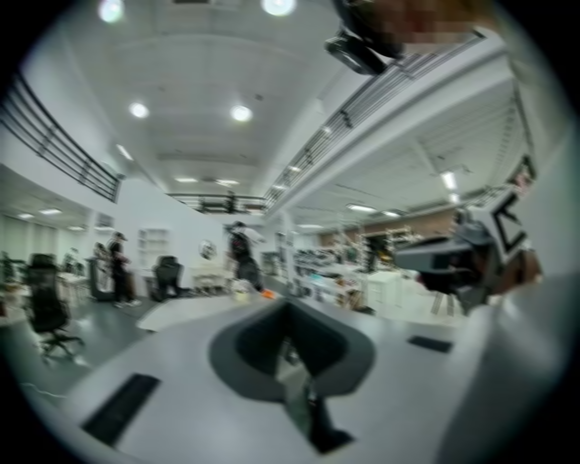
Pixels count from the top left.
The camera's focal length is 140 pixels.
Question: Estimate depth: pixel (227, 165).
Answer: It's 6.61 metres away.

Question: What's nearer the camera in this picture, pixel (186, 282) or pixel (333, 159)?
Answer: Pretty sure it's pixel (333, 159).

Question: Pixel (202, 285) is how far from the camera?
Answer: Its depth is about 3.34 metres.

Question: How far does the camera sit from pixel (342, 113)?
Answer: Pixel (342, 113) sits about 2.13 metres away.

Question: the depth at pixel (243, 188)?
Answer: I'd say 9.10 metres.

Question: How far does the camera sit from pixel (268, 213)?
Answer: Maybe 5.39 metres.

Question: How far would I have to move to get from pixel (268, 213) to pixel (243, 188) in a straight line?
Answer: Approximately 4.94 metres.

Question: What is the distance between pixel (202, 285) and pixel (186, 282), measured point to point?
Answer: ~0.57 metres

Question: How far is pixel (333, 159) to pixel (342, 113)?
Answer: My estimate is 1.19 metres.

